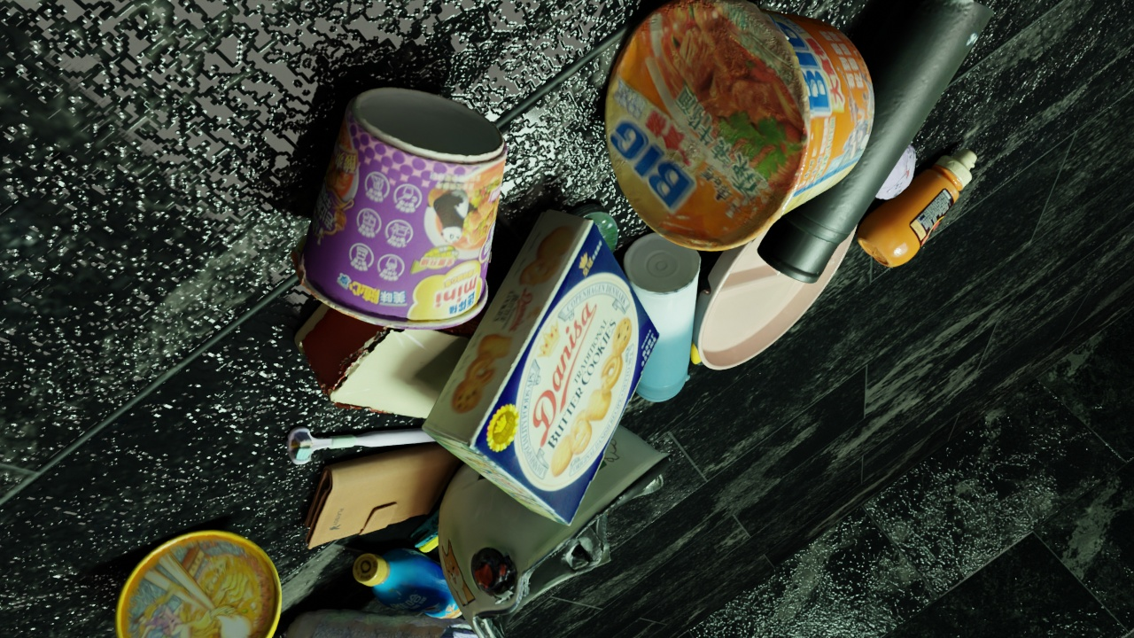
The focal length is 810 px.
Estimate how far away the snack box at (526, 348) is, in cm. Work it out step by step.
Edge pixels: (595, 224), (464, 463)
Physical size across the line of sight ≈ 20.6 cm
Apparent size = √((595 − 464)² + (463 − 224)²) = 273 px
Distance = focal length × physical size ÷ apparent size = 810 × 20.6 ÷ 273 = 61.1 cm
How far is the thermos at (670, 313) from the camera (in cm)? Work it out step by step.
Edge pixels: (664, 238), (647, 400)
Physical size across the line of sight ≈ 15.3 cm
Apparent size = √((664 − 647)² + (400 − 238)²) = 163 px
Distance = focal length × physical size ÷ apparent size = 810 × 15.3 ÷ 163 = 76.0 cm
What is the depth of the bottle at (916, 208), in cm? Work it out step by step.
Edge pixels: (870, 256), (973, 152)
Physical size across the line of sight ≈ 16.1 cm
Apparent size = √((973 − 870)² + (256 − 152)²) = 146 px
Distance = focal length × physical size ÷ apparent size = 810 × 16.1 ÷ 146 = 89.3 cm
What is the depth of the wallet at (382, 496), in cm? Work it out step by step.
Edge pixels: (309, 509), (456, 468)
Physical size across the line of sight ≈ 14.1 cm
Apparent size = √((456 − 309)² + (509 − 468)²) = 153 px
Distance = focal length × physical size ÷ apparent size = 810 × 14.1 ÷ 153 = 74.6 cm
